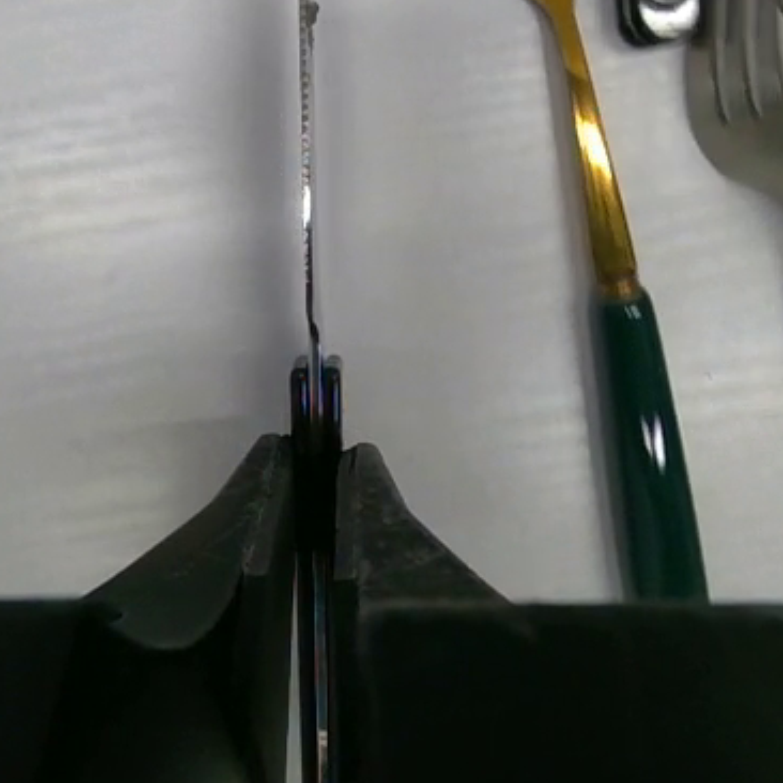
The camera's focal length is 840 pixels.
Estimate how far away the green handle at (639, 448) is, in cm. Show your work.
Actual span ≈ 1.2 cm
Edge pixels: (615, 453), (680, 442)
Apparent span = sqrt((680 - 615)^2 + (453 - 442)^2) = 66 px
Depth = focal length * actual span / apparent span = 840 * 1.2 / 66 = 15.3 cm
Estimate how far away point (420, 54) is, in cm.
14.2
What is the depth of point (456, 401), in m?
0.158
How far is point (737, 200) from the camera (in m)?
0.153
